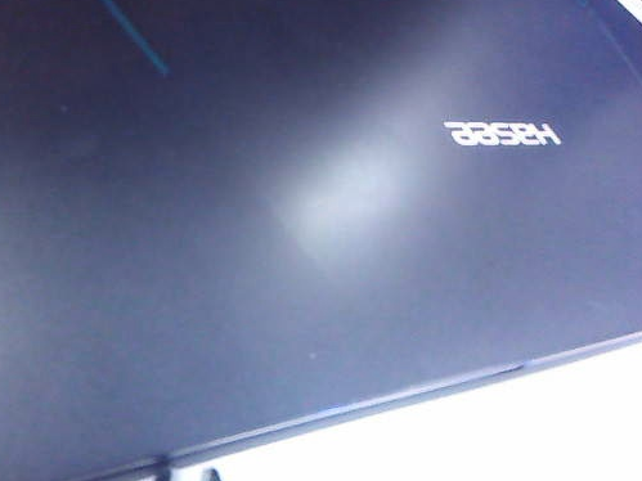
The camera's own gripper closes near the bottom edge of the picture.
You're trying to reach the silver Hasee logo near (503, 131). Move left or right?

right

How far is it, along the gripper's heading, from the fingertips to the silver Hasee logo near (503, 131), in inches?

roughly 4.8 in

